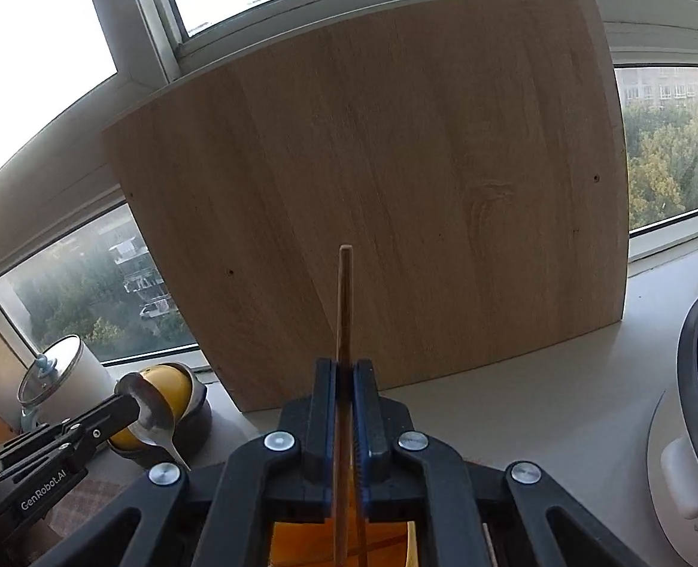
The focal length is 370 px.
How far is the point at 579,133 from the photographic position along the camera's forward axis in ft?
0.99

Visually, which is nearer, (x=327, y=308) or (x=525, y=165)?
(x=525, y=165)

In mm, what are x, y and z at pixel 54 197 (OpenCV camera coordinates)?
(-404, -115, 375)

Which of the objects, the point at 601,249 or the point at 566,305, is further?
the point at 566,305

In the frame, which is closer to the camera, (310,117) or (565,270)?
(310,117)

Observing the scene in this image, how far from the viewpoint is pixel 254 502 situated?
0.200ft

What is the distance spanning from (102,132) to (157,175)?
0.298 feet

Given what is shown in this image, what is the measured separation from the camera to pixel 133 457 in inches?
14.83

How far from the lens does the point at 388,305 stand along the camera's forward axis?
399 mm

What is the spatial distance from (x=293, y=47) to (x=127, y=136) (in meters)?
0.20

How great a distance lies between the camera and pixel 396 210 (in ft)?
1.15

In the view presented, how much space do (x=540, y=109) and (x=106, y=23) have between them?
47.5 centimetres

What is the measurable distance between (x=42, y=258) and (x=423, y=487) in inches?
30.23

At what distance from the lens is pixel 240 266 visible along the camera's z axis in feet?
1.25

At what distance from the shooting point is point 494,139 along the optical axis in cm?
31.2

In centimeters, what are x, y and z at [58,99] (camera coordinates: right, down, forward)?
(-38.8, -24.5, 33.1)

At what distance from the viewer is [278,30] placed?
0.32 meters
